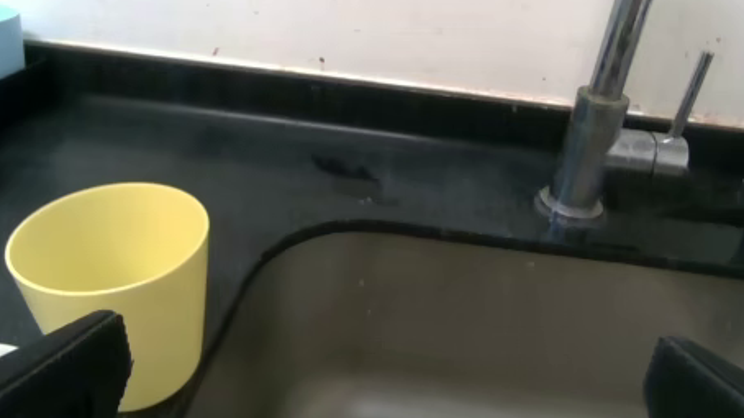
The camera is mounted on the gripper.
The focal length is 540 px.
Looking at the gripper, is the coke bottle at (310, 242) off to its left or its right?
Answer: Not found
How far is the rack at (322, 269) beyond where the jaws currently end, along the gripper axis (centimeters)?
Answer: Rack not visible
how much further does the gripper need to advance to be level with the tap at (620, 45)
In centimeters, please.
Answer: 29.2 centimetres
